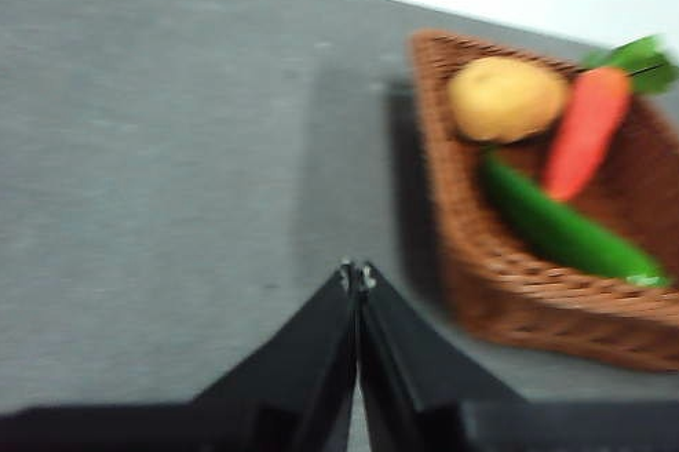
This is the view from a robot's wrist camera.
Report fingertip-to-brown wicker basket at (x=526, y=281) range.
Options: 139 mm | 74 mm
139 mm

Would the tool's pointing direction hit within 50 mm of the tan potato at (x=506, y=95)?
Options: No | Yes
No

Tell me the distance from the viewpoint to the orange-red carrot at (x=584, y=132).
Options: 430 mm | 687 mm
430 mm

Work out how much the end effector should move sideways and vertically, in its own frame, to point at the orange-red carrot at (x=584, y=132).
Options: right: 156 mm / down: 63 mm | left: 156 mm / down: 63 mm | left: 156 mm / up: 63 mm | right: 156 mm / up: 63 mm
right: 156 mm / down: 63 mm

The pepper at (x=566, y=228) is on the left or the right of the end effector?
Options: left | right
right

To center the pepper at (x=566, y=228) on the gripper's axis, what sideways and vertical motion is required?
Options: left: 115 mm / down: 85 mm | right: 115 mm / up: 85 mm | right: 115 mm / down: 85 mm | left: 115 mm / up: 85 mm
right: 115 mm / down: 85 mm

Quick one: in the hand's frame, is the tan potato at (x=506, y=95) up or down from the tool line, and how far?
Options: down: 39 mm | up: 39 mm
down: 39 mm

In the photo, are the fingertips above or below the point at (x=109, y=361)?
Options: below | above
above

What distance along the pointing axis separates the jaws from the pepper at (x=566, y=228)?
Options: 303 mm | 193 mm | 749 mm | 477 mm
193 mm

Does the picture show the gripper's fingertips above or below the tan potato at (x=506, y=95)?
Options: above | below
below

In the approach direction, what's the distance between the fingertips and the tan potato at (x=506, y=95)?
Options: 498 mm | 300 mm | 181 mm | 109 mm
300 mm

